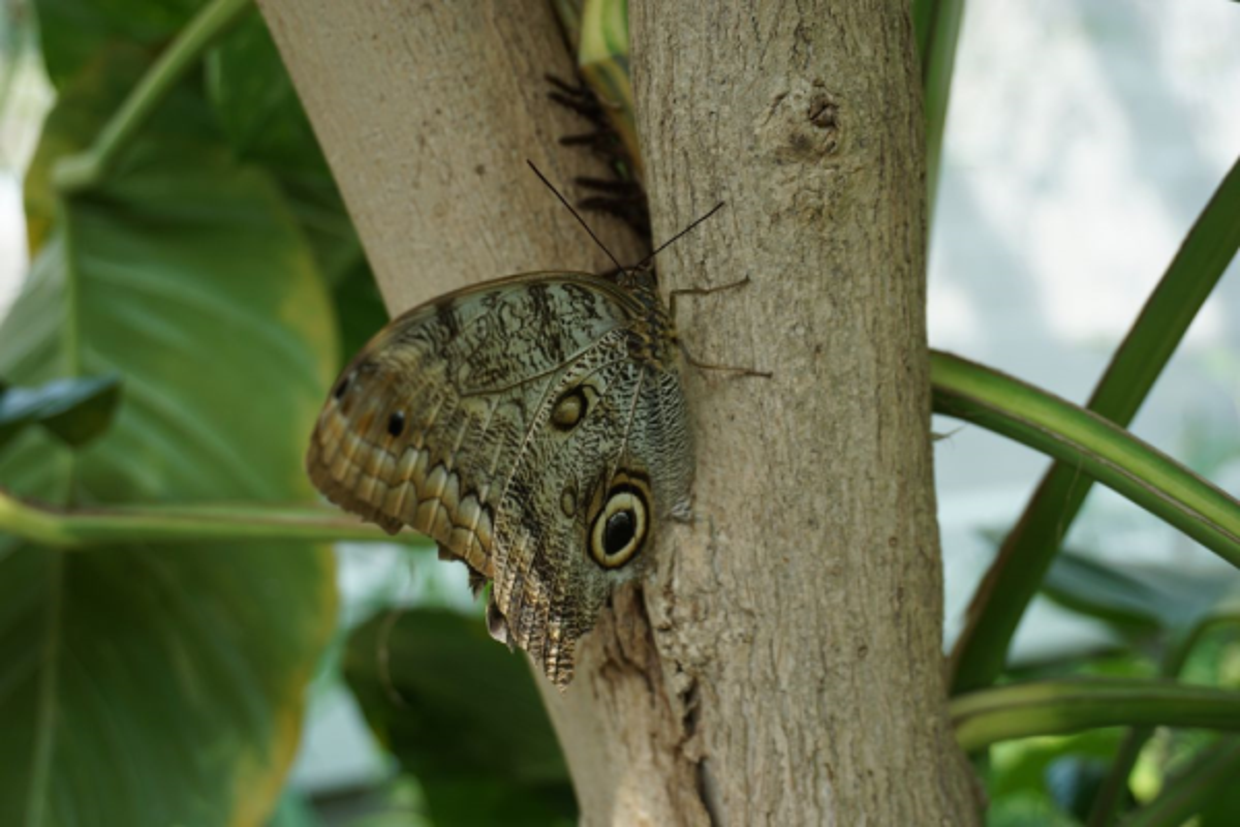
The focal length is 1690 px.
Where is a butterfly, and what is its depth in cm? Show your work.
Position in the image: (521, 439)
Edges: (389, 530), (745, 282)
Size in pixels = √((745 − 389)² + (530 − 282)²) = 434 px
Physical size ≈ 8.0 cm
Distance = focal length × physical size / size in pixels = 1690 × 8.0 / 434 = 31.2 cm
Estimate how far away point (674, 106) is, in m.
0.297
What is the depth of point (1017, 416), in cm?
31.2
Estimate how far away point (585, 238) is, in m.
0.334
